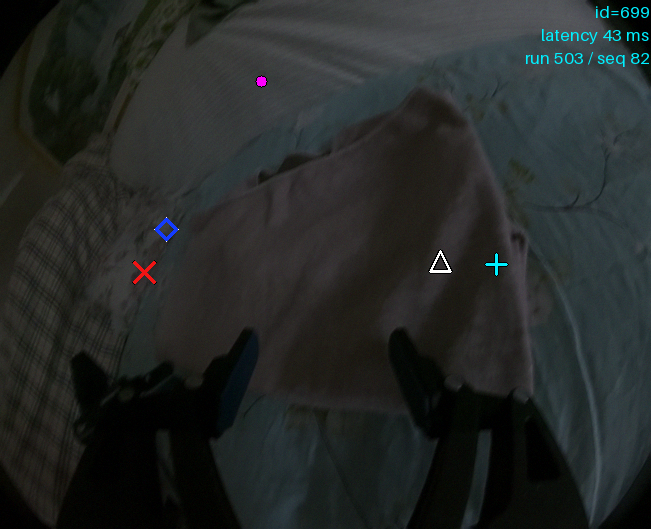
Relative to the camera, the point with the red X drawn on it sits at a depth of 22.5 inches.
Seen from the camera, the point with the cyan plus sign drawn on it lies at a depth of 4.6 inches.
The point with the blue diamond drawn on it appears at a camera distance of 24.0 inches.
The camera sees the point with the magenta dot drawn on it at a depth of 14.9 inches.
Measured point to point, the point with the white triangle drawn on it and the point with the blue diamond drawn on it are 27.9 inches apart.
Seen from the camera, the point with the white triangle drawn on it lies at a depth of 5.7 inches.
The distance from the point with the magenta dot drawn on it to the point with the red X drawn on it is 22.5 inches.
